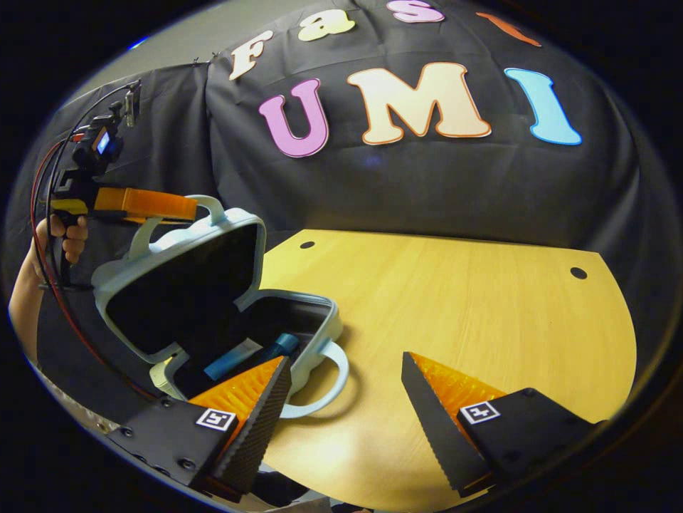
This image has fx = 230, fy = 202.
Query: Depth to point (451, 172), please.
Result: About 562 millimetres.
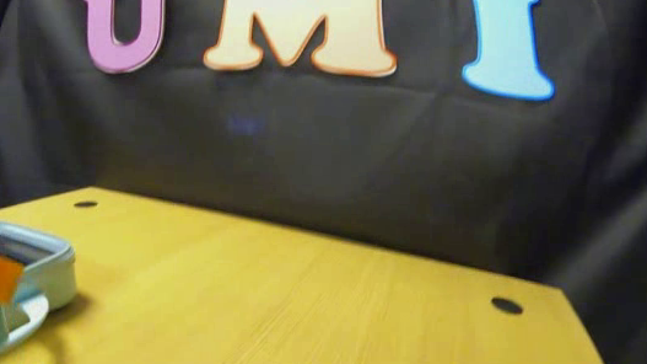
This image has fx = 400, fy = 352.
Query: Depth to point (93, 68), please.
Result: About 835 millimetres.
